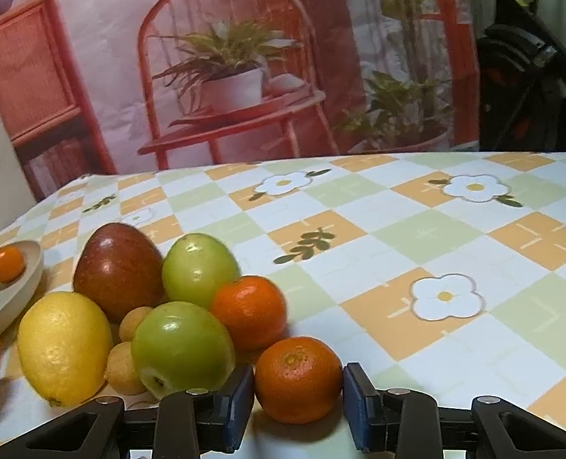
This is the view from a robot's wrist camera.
Q: Tell me the distance from the camera to point (x=535, y=34).
A: 0.922 m
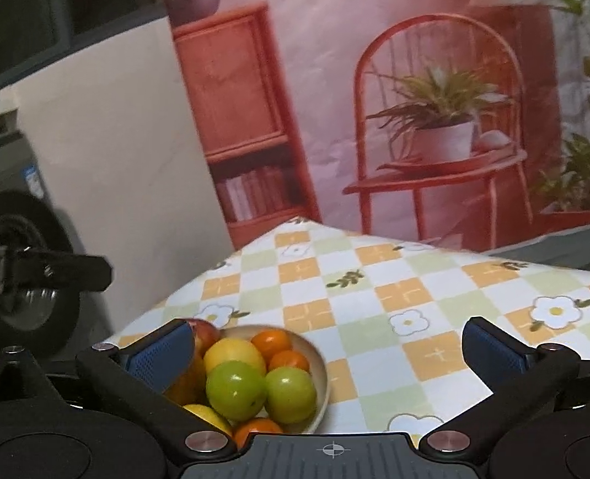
Q: Tell me the distance from the camera to point (x=432, y=277).
A: 0.463 m
